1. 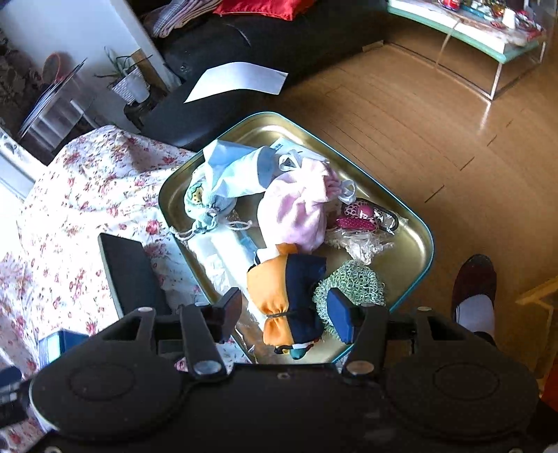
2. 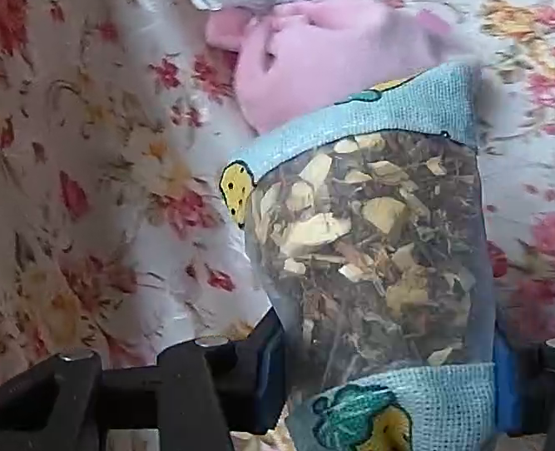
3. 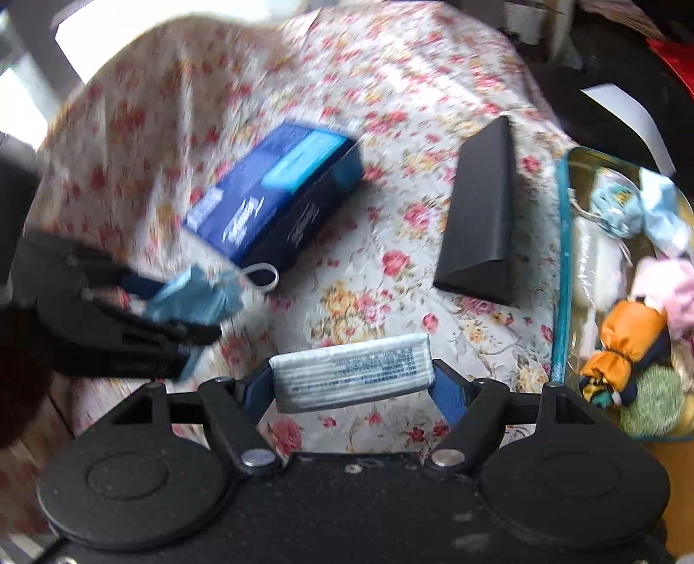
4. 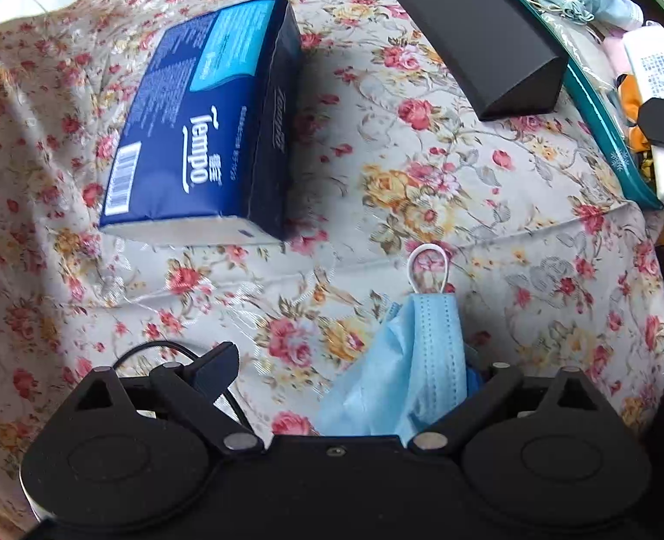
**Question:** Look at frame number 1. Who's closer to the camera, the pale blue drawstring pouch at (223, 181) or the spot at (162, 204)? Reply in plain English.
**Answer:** Of the pale blue drawstring pouch at (223, 181) and the spot at (162, 204), the one in front from the camera's view is the pale blue drawstring pouch at (223, 181).

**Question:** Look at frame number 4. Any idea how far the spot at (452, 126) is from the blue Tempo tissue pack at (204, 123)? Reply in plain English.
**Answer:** Between the spot at (452, 126) and the blue Tempo tissue pack at (204, 123), the distance is 5.4 inches.

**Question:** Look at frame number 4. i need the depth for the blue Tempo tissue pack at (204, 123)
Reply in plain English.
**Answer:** Looking through the camera, the blue Tempo tissue pack at (204, 123) is about 5.0 inches away.

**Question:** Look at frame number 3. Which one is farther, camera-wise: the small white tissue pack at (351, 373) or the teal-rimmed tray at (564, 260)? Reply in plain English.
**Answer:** Between the teal-rimmed tray at (564, 260) and the small white tissue pack at (351, 373), the one that lies farther from the camera is the teal-rimmed tray.

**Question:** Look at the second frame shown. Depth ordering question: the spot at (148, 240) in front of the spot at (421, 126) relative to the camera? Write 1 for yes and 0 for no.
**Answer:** 0

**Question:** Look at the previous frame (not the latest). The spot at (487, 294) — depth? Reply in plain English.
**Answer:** The distance from the camera to the spot at (487, 294) is 8.7 inches.

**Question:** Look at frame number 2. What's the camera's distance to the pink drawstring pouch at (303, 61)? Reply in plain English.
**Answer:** The pink drawstring pouch at (303, 61) lies at roughly 8.3 inches from the camera.

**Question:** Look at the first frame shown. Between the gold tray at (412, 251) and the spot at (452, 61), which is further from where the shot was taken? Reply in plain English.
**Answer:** Seen from the camera, of the spot at (452, 61) and the gold tray at (412, 251) the further one is the spot at (452, 61).

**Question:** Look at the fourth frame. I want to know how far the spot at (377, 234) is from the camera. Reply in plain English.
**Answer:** The distance between the camera and the spot at (377, 234) comes out to 6.5 inches.

